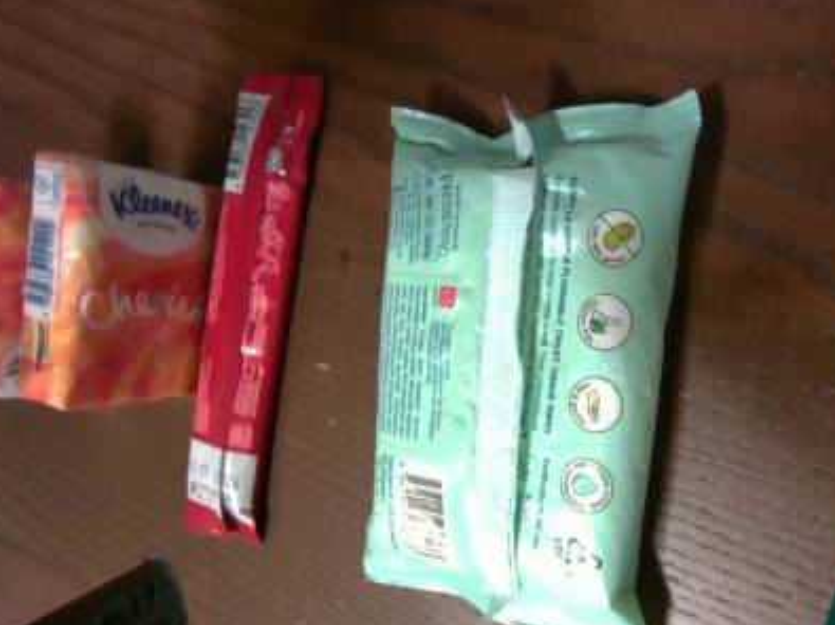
<question>Would you agree or disagree with calling it a mistake to say the tissue packet at pixel 125,220 is left of the gripper from the camera's view? Answer in JSON.</question>
<answer>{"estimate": "disagree"}</answer>
<question>To close the gap between the pale green wipes packet at pixel 523,311 and the tissue packet at pixel 125,220 by moving only the tissue packet at pixel 125,220, which way should the arm slide it in the image, left or right? Answer in JSON.</question>
<answer>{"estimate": "right"}</answer>
<question>If the image is read out row by row starting from the top, is the tissue packet at pixel 125,220 reached after the barcode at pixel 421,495? Answer in JSON.</question>
<answer>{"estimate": "no"}</answer>
